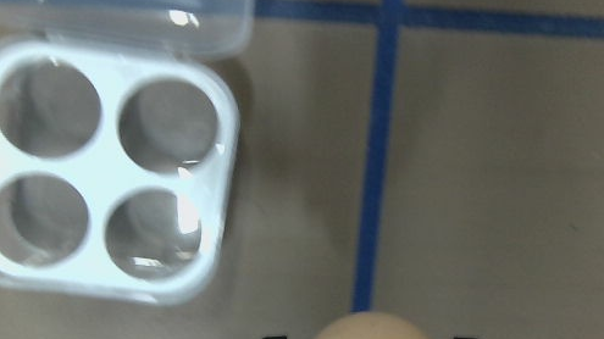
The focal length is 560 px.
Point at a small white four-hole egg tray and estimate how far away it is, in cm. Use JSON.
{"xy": [98, 150], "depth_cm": 22.5}
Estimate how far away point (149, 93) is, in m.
0.249
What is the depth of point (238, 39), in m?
0.250
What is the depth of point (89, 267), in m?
0.231
